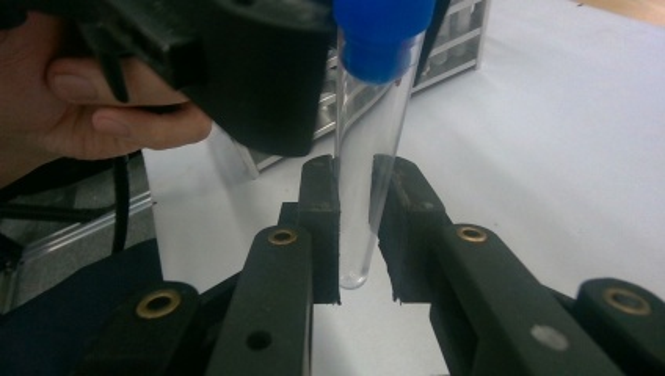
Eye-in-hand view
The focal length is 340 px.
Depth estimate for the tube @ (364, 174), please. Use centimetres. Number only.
7.6
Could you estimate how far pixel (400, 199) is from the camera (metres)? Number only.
0.082
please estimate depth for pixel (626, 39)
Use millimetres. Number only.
322
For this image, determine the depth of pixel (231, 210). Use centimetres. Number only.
26.8
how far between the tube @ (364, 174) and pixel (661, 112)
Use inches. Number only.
12.0
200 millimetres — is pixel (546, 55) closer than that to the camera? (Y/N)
N
